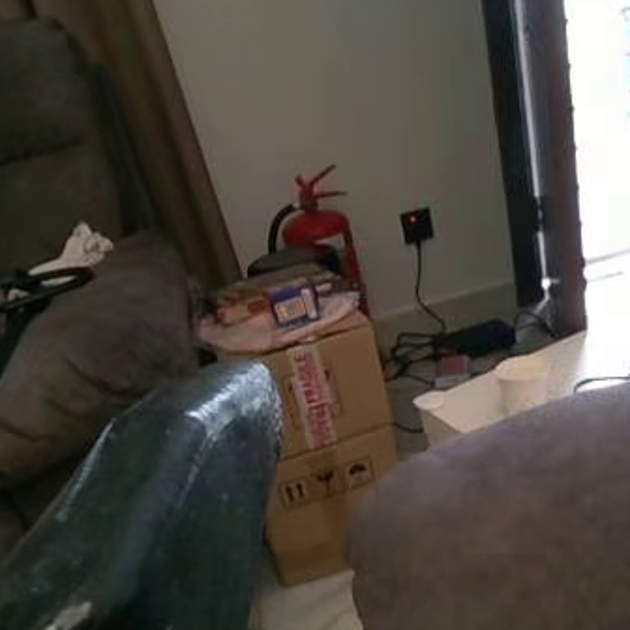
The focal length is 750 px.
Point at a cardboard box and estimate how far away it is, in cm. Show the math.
Pixel: (329, 379)
Opposite edges: (316, 341), (339, 440)
Size in pixels = √((339 - 316)² + (440 - 341)²) = 102 px
Actual size ≈ 15.9 cm
Depth = focal length · actual size / size in pixels = 750 · 15.9 / 102 = 116.9 cm
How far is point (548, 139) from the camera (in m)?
1.04
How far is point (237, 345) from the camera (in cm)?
109.6
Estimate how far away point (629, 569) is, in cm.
40.0
